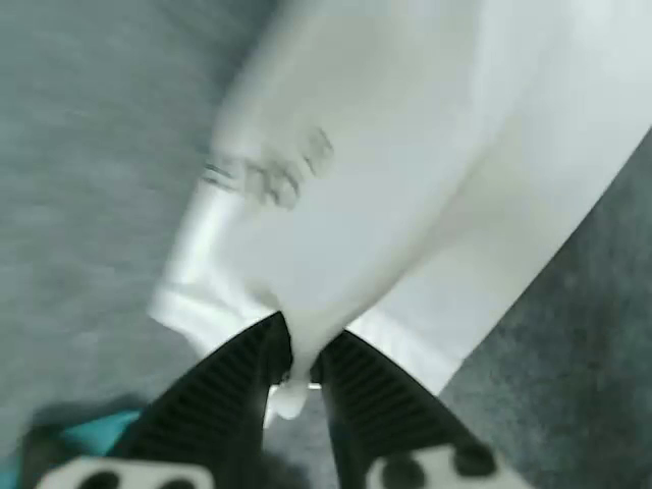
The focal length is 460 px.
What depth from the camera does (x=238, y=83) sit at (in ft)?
0.55

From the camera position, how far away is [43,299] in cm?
20.7

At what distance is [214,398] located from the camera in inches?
3.77

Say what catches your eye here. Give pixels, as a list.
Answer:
- shirt [408,184]

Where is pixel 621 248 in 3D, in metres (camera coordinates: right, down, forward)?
(0.121, 0.003, 0.184)

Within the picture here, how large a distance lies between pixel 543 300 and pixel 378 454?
0.14 metres

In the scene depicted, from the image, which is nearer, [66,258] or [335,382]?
[335,382]

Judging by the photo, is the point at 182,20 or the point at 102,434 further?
the point at 102,434

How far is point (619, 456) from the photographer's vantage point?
219 mm

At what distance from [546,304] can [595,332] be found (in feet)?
0.09

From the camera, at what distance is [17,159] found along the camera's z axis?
0.18 metres

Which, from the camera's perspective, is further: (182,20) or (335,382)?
(182,20)

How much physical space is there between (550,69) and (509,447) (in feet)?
0.55

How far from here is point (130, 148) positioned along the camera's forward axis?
177 millimetres

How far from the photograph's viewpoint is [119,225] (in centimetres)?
19.1

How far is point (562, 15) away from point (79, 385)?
0.25 metres

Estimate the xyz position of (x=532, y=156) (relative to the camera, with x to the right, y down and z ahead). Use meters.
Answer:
(0.075, -0.029, 0.162)

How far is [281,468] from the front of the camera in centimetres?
22.5
